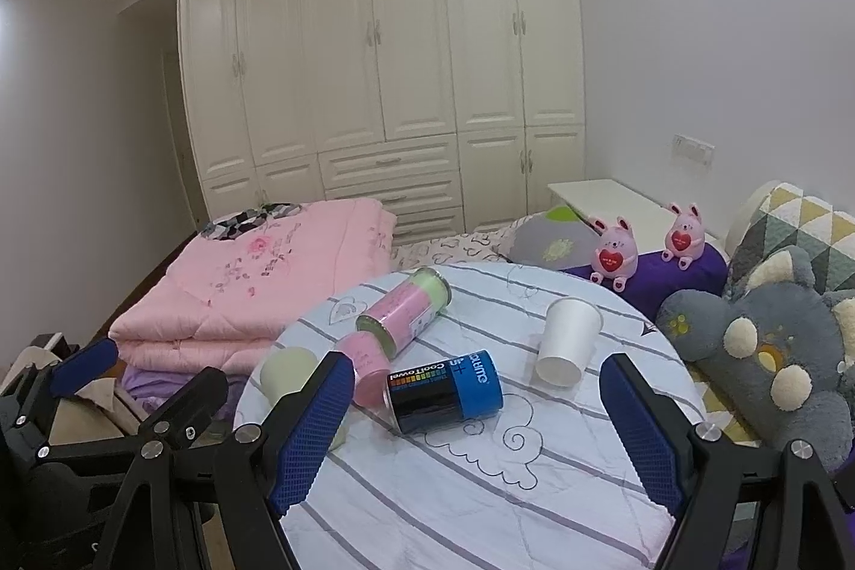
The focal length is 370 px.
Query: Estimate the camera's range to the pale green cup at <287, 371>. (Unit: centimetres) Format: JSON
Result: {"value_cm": 34.2}
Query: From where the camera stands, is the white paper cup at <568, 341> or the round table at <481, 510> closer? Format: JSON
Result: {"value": "round table"}
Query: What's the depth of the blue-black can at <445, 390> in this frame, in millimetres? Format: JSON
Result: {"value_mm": 336}
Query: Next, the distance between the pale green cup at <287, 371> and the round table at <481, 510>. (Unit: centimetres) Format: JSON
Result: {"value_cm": 23.7}
